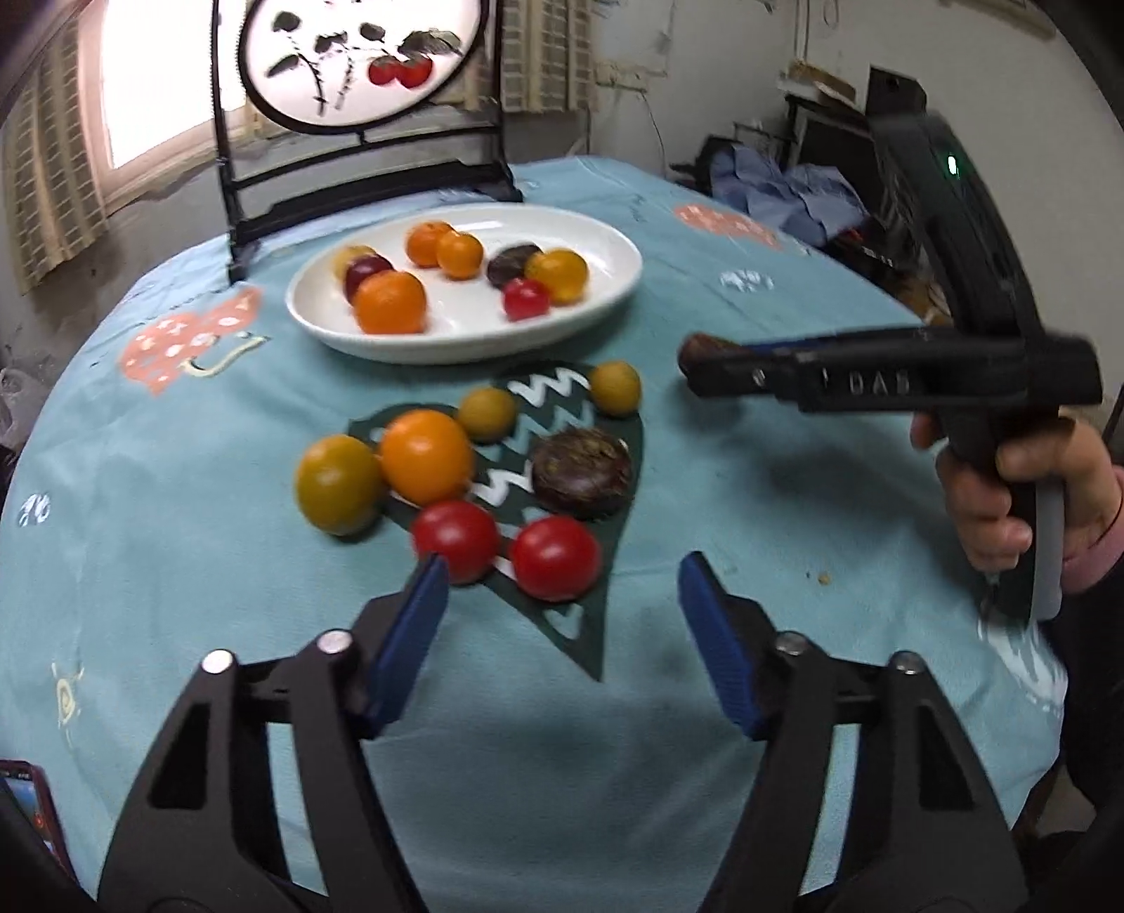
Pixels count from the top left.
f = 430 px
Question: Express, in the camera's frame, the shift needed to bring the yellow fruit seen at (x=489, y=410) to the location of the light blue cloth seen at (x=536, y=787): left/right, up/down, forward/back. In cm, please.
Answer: Right by 2.4 cm, down by 11.9 cm and back by 9.1 cm

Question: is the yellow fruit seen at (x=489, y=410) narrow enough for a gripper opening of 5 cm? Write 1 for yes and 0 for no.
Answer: 1

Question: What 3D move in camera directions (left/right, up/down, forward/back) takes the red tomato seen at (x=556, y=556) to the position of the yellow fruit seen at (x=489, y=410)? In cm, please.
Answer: Left by 3.0 cm, up by 5.1 cm and forward by 5.7 cm

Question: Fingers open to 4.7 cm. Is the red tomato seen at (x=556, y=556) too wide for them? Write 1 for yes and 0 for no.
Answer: 0

